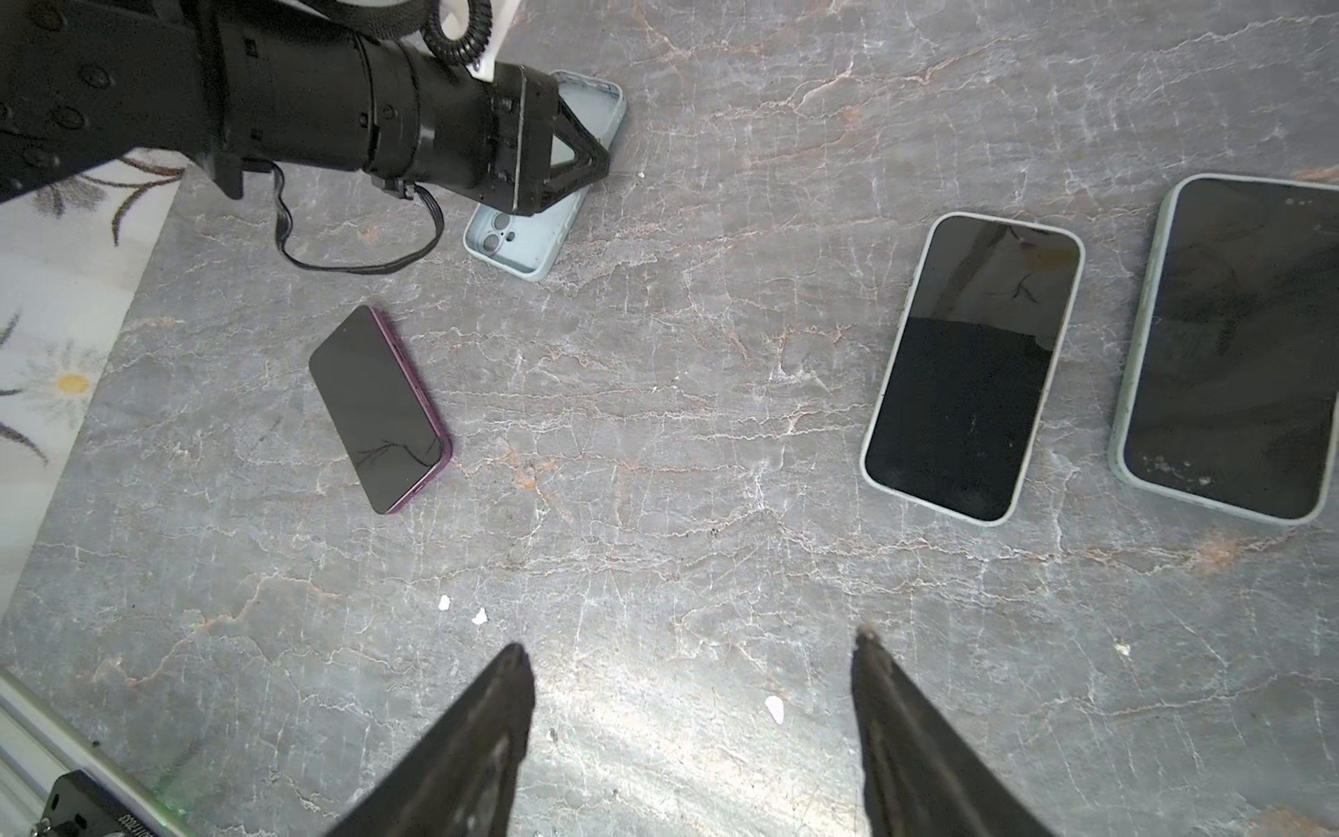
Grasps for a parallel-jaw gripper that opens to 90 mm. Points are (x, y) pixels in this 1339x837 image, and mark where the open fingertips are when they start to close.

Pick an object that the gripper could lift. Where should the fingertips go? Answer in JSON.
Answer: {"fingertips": [[879, 341], [1061, 389]]}

